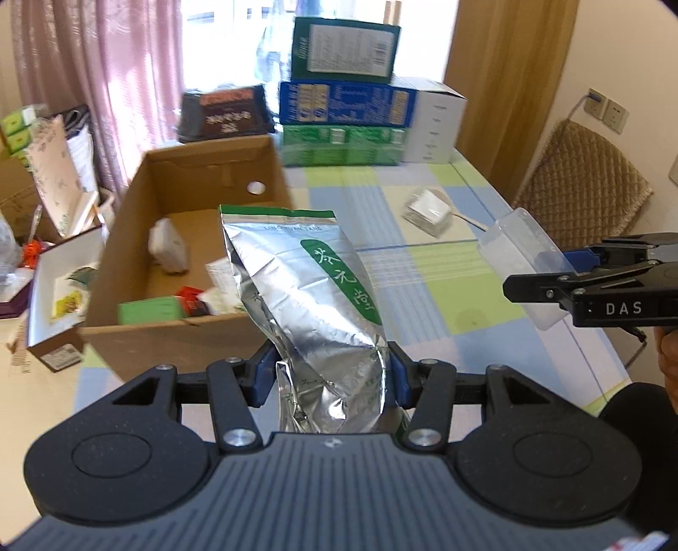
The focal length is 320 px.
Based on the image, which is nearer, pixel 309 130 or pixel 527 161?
pixel 309 130

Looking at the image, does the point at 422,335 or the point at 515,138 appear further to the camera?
the point at 515,138

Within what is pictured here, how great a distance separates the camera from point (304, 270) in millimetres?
137

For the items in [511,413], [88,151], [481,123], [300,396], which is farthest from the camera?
[88,151]

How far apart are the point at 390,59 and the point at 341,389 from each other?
1.934 ft

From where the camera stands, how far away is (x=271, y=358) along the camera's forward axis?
0.123 meters

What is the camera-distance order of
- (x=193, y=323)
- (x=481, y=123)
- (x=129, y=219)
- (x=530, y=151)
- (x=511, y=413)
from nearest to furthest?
(x=511, y=413) → (x=193, y=323) → (x=129, y=219) → (x=481, y=123) → (x=530, y=151)

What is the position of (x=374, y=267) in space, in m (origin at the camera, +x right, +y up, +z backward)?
(0.061, 0.004, -0.461)

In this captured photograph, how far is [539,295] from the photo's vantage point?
0.495 ft

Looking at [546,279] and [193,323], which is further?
[193,323]

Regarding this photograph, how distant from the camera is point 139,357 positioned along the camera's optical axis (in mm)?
233

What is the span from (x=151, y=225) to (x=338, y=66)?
42.6cm

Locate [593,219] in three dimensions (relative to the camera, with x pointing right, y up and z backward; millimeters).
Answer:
(791, 153, -704)

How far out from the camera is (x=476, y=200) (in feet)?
2.034

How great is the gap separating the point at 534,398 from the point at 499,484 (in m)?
0.041

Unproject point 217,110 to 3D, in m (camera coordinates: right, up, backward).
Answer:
(-0.214, 0.295, -0.503)

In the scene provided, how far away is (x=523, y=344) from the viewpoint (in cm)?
37.8

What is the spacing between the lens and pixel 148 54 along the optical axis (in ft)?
3.415

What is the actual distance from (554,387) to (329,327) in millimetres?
389

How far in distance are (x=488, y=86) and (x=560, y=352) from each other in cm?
78.6

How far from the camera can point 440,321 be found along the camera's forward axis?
40.1 centimetres

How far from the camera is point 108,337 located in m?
0.204

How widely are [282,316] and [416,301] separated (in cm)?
32.5
